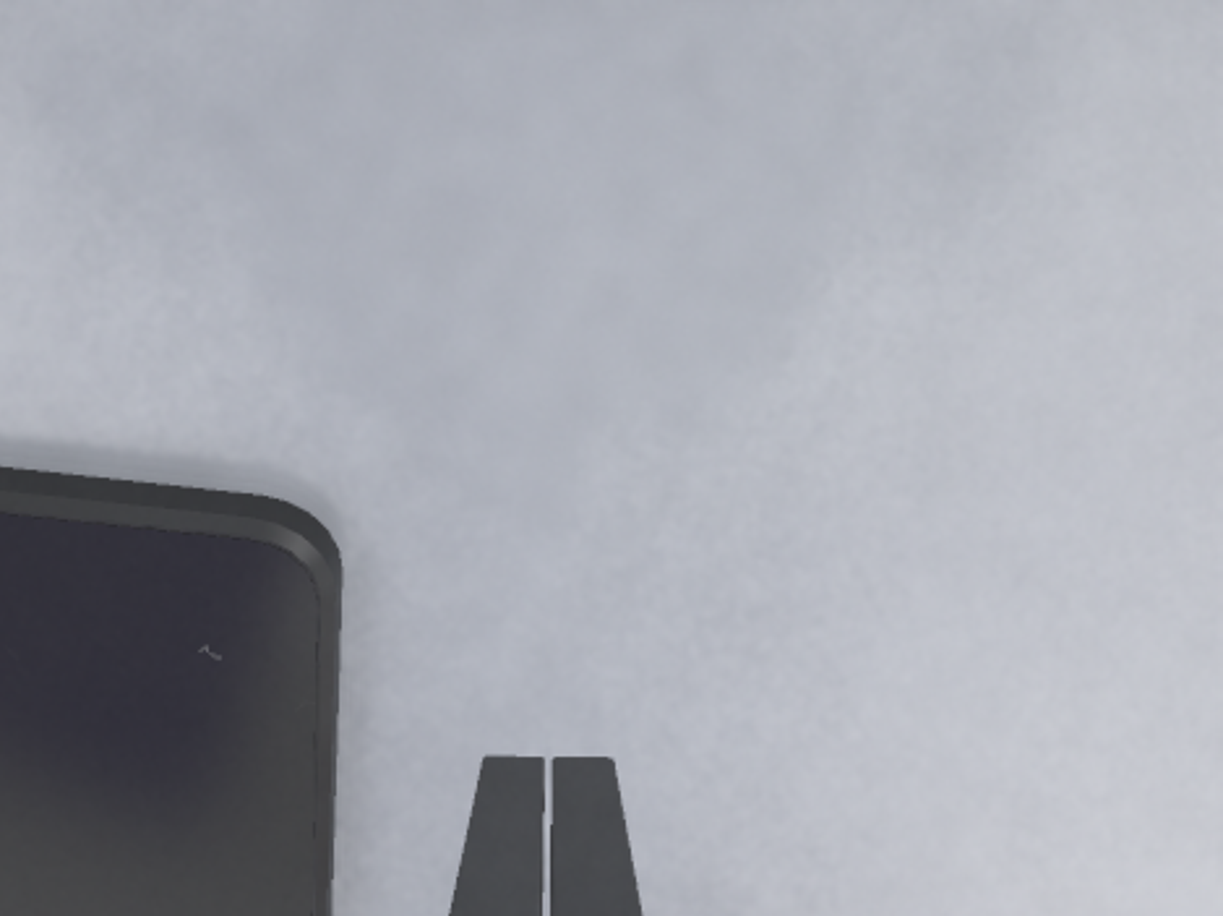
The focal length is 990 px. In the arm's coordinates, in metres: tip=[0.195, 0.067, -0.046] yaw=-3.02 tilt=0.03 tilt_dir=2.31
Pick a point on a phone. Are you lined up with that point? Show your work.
Phone: at (108, 739)
Going straight down, the gripper lands at: (546, 601)
Error right in the image ≈ -0.058 m
Error up in the image ≈ -0.017 m
Image right, in the arm's axes = (cos(yaw), sin(yaw)) = (cos(-3.02), sin(-3.02)) = (-0.993, -0.121)
Image up, in the arm's axes = (-sin(yaw), cos(yaw)) = (0.121, -0.993)
Move = error right × image right + error up × image up = -0.058 × (-0.993, -0.121) + (-0.017) × (0.121, -0.993) = (0.056, 0.024) m
New position = tip + move = (0.195, 0.067) + (0.056, 0.024) = (0.251, 0.091) m
Distance to move = √(0.056² + 0.024²) = 0.061 m
Lined up (within 0.02 m)? 0.061 ≥ 0.02, so no
